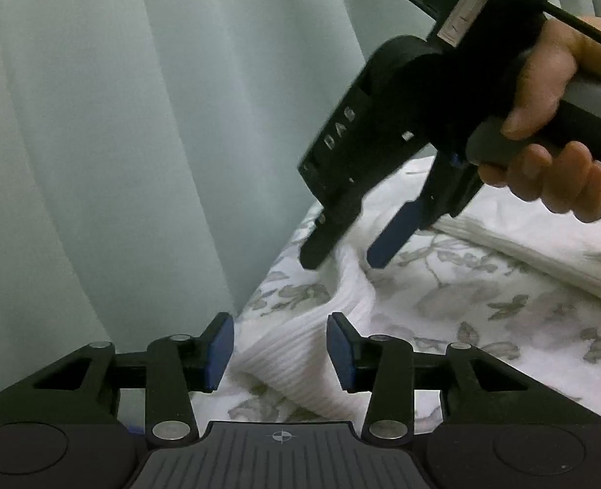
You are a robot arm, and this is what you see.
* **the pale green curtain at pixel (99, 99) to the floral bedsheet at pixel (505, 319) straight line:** 0.482 metres
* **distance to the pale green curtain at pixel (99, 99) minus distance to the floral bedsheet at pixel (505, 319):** 0.152 metres
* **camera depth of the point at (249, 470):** 0.051 metres
